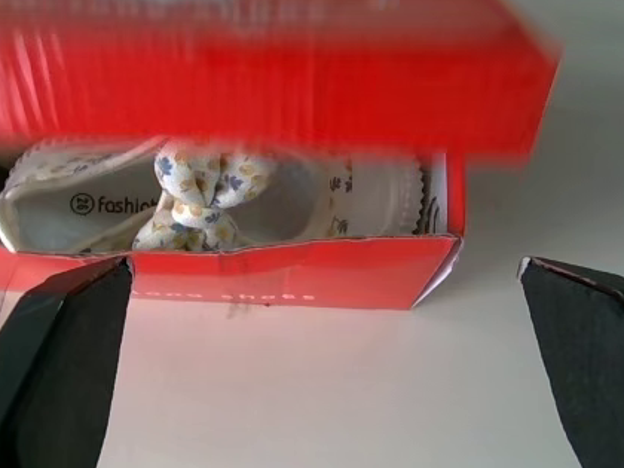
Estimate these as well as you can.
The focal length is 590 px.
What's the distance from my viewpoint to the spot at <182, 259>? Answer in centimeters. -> 19.7 centimeters
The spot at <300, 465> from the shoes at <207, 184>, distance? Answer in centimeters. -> 11.3 centimeters
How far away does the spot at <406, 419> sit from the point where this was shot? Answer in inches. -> 9.0 inches
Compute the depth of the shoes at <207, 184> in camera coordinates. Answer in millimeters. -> 186 millimeters
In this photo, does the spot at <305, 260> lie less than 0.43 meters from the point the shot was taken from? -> yes
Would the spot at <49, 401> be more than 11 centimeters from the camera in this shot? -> no
